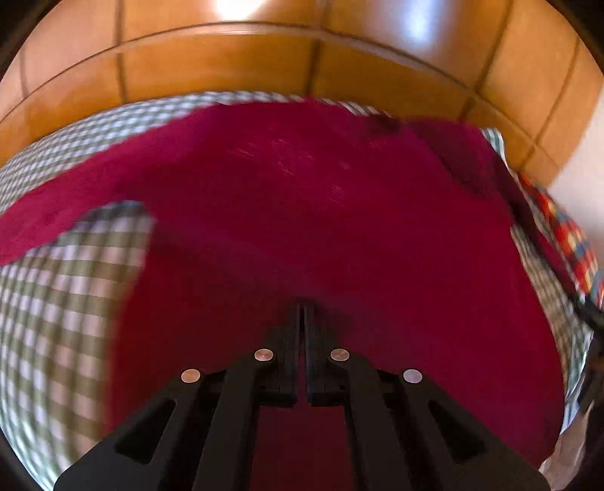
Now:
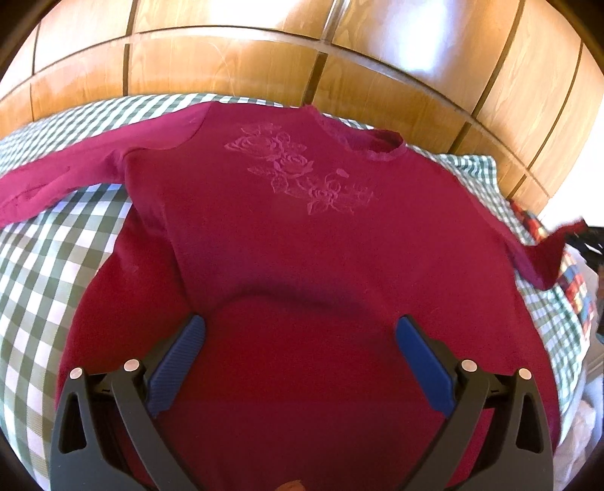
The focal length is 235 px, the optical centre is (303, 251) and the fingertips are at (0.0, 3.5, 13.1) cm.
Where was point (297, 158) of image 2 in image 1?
[303, 157]
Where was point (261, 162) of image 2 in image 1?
[268, 167]
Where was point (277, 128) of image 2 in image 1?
[282, 127]
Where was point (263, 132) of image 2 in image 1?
[268, 133]
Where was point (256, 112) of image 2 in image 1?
[258, 111]
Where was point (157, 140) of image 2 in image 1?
[166, 151]
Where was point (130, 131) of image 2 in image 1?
[138, 144]
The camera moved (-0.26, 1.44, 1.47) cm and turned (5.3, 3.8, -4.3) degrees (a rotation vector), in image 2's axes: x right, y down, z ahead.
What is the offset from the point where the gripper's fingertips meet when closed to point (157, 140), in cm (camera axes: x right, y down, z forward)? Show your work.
In image 1: (166, 151)
Lens distortion: too large to triangulate
Estimated depth ≈ 18.2 cm
Right of the camera ≈ -14.6 cm
Down from the camera ≈ -11.2 cm
Offset = (right, down, depth) - fingertips = (-14.6, -11.2, 18.2) - (0.0, 3.5, 13.1) = (-14.6, -14.7, 5.1) cm
Between the fingers? no
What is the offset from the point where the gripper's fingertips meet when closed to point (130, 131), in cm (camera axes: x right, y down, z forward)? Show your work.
In image 1: (138, 144)
Lens distortion: too large to triangulate
Estimated depth ≈ 18.8 cm
Right of the camera ≈ -19.9 cm
Down from the camera ≈ -13.8 cm
Offset = (right, down, depth) - fingertips = (-19.9, -13.8, 18.8) - (0.0, 3.5, 13.1) = (-19.9, -17.3, 5.7) cm
Between the fingers? no
